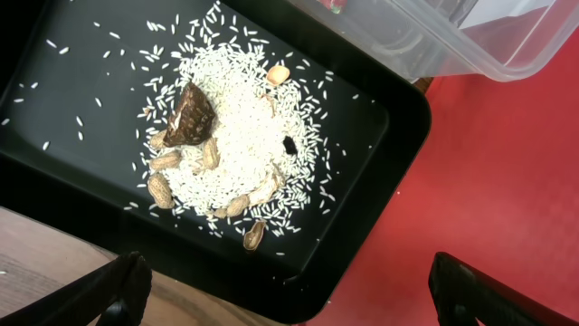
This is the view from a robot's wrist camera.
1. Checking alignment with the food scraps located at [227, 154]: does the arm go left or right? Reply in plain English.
With respect to the fingers, the food scraps located at [227, 154] are located on the left.
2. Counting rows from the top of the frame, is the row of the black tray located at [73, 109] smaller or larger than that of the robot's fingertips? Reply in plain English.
The row number is smaller for the black tray located at [73, 109].
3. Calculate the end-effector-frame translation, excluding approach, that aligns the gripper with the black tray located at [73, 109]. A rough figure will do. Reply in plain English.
To aim the arm at the black tray located at [73, 109], jog it 0.15 meters to the left and 0.02 meters up.
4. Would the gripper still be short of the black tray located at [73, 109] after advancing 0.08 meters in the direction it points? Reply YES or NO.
YES
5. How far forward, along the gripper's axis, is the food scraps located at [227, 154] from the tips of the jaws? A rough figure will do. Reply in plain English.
Along the gripper's pointing direction, the food scraps located at [227, 154] lie ahead of the fingertips by 0.12 meters.
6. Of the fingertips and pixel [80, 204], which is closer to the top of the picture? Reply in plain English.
Pixel [80, 204] is nearer the top of the picture than the fingertips.
